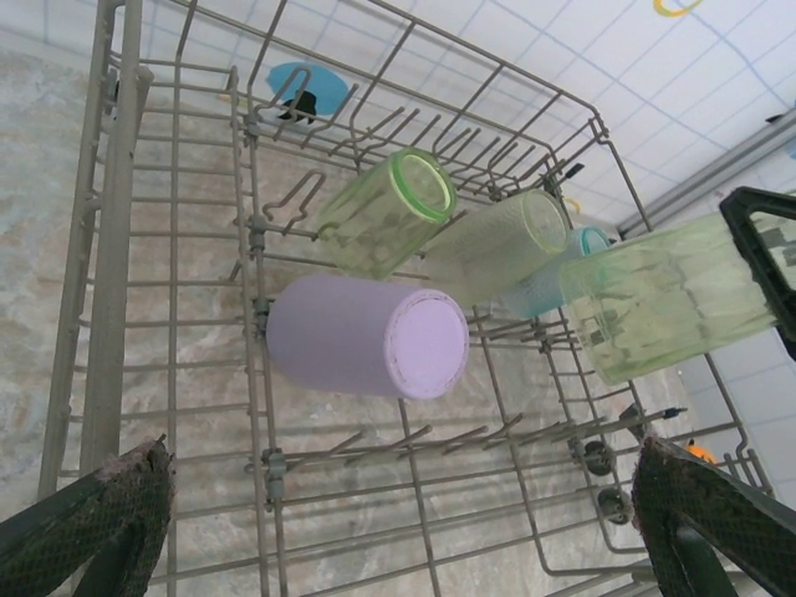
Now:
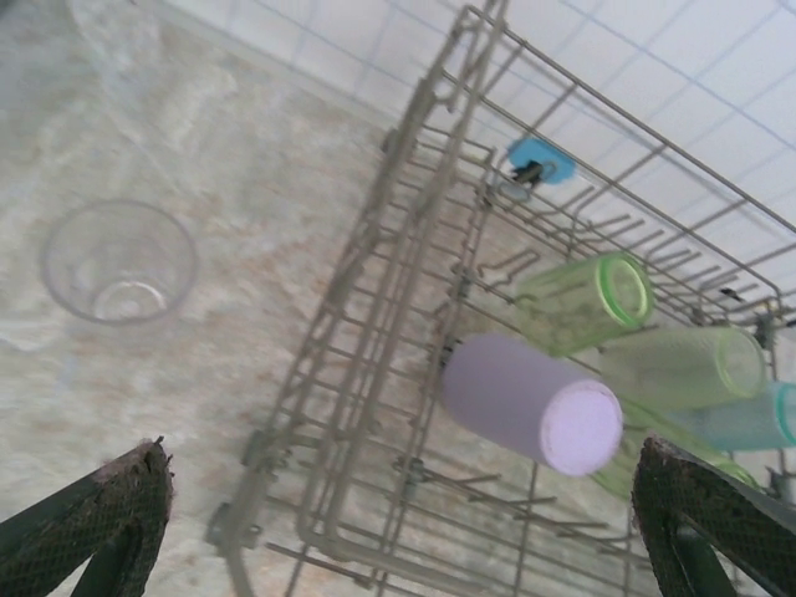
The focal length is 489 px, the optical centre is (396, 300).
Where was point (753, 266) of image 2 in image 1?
[525, 131]
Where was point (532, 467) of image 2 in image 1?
[397, 402]
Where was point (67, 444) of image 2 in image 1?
out of view
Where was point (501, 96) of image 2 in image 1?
[216, 0]
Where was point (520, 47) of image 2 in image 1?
out of view
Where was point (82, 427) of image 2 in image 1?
out of view
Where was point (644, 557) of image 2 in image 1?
[522, 433]
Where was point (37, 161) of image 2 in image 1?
out of view
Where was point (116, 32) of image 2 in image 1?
out of view
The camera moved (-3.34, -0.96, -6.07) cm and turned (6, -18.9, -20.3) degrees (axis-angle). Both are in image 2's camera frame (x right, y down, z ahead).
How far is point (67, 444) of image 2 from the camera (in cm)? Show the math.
In image 1: out of view, so can't triangulate
Depth: about 31.8 cm
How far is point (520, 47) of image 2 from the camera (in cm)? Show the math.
In image 1: out of view, so can't triangulate
Depth: about 47.0 cm
